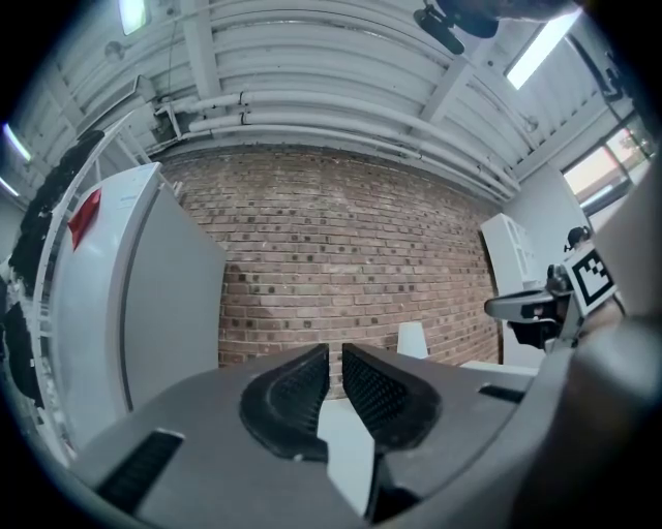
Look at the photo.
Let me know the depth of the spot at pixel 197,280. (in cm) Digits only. 45.7
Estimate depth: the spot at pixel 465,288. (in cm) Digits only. 101.0
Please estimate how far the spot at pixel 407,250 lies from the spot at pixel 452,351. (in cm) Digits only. 78.2
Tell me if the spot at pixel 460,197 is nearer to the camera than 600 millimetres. No
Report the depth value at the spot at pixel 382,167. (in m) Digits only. 1.201
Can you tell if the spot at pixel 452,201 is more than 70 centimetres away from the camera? Yes
